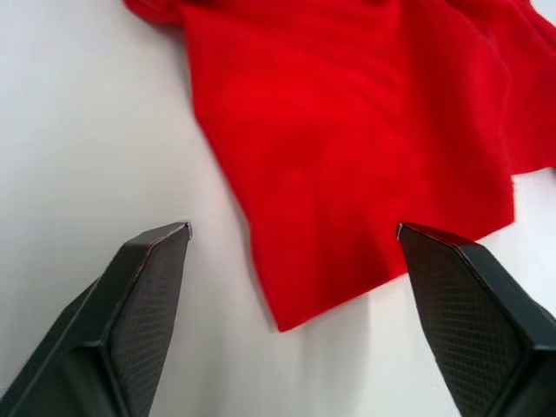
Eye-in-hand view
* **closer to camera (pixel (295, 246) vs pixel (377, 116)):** pixel (295, 246)
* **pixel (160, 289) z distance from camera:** 0.07 metres
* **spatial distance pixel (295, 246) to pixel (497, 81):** 0.13 metres
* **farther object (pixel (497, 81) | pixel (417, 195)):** pixel (497, 81)
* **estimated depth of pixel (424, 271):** 0.08 metres
